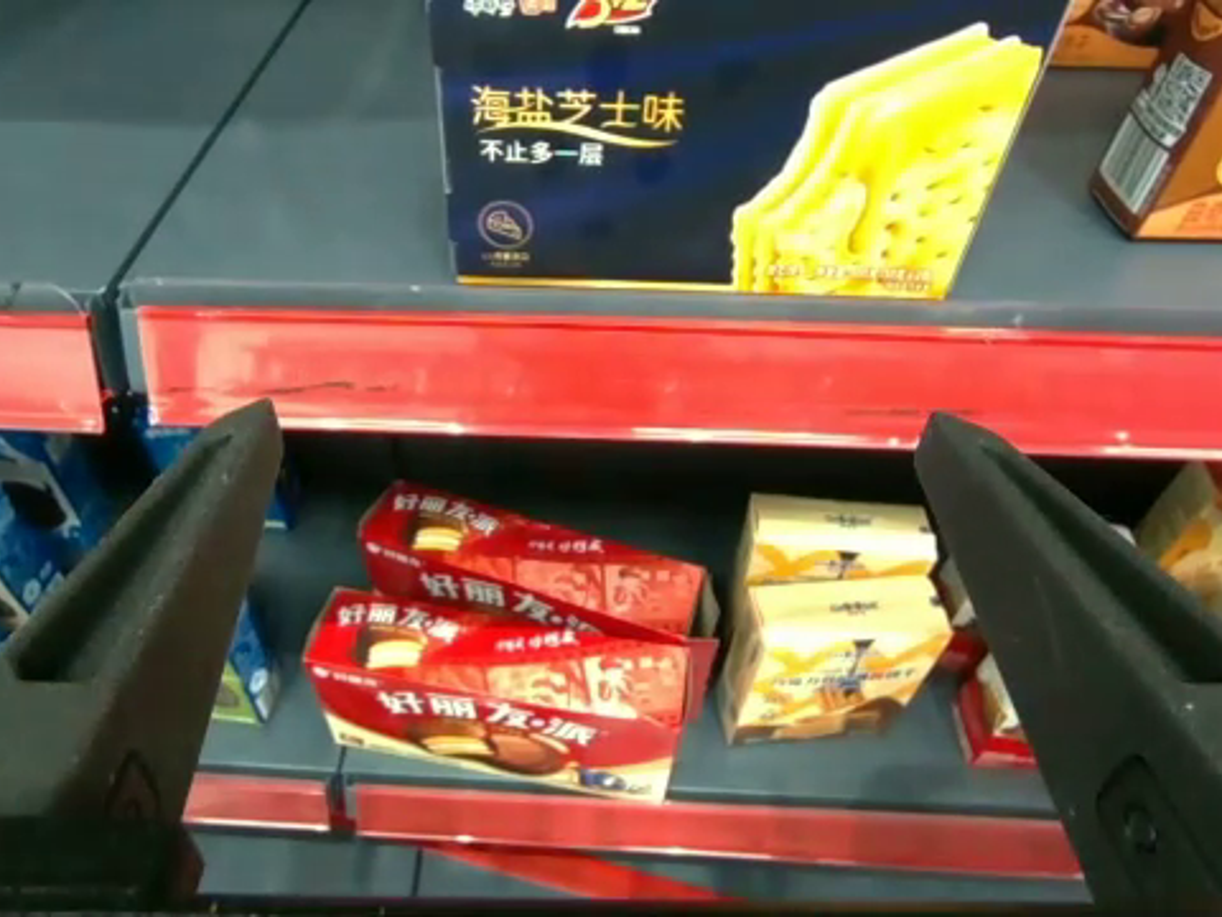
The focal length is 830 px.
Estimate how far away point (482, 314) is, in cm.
27.0
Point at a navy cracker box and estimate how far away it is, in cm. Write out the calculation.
Location: (706, 143)
Edge pixels: (446, 149), (1006, 149)
Size in the image = 1006 - 446 = 560 px
Real size: about 15.8 cm
Depth = focal length * real size / size in the image = 830 * 15.8 / 560 = 23.4 cm
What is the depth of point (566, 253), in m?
0.26
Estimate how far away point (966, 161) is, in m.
0.23
